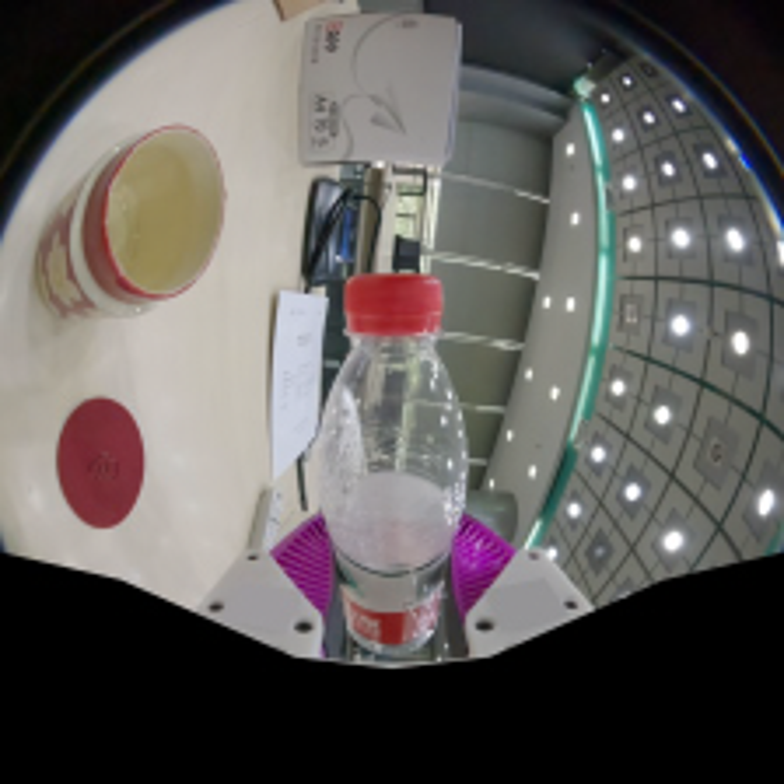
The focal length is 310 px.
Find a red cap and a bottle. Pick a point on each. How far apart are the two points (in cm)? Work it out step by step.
Red cap: at (404, 302), depth ≈ 8.5 cm
Bottle: at (393, 446), depth ≈ 8.5 cm
Difference across the image ≈ 4.1 cm
Depth difference = 8.5 − 8.5 = 0.0 cm
Distance = √(difference across the image² + depth difference²) = √(4.1² + 0.0²) = 4.1 cm
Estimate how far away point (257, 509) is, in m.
0.39
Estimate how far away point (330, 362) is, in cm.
198.7
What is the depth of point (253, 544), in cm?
35.3
